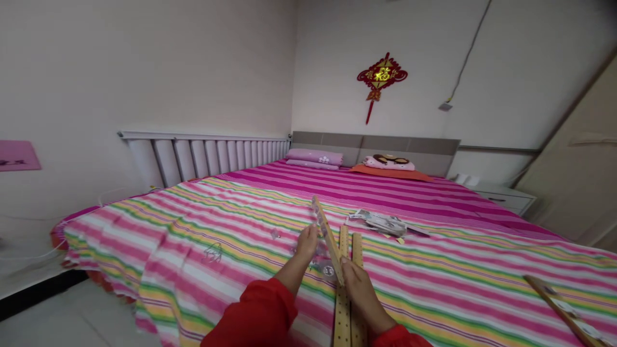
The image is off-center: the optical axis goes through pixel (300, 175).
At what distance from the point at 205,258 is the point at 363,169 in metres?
1.609

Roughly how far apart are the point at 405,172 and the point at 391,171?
0.457 feet

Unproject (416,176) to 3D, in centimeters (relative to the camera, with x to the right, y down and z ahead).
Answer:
(117.0, 1.0, 153.5)

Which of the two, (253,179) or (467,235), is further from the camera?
(253,179)

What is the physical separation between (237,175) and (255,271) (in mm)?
1030

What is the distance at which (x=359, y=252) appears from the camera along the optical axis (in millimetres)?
497

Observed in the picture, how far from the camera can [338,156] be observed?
1804 millimetres

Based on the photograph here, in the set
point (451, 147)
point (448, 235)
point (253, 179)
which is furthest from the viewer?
point (451, 147)

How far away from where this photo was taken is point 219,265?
1.442 ft

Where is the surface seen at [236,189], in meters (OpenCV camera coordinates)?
(-0.420, 0.126, 0.979)

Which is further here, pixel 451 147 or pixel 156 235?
pixel 451 147

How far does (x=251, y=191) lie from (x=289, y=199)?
25.8 cm

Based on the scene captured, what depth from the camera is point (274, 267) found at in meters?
0.443

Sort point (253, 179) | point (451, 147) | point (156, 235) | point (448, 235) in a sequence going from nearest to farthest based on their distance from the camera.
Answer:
point (156, 235) → point (448, 235) → point (253, 179) → point (451, 147)

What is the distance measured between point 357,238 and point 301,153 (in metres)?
1.477

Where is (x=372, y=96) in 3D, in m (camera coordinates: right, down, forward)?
(0.891, -1.298, 1.889)

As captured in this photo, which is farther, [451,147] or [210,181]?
[451,147]

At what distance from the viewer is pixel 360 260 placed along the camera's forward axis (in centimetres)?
47.0

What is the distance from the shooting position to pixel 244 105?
1.658 meters

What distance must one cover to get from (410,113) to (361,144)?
0.747 metres

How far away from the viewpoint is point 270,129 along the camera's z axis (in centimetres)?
193.7

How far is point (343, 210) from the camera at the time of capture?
0.799 meters

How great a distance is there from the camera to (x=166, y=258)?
0.449 metres
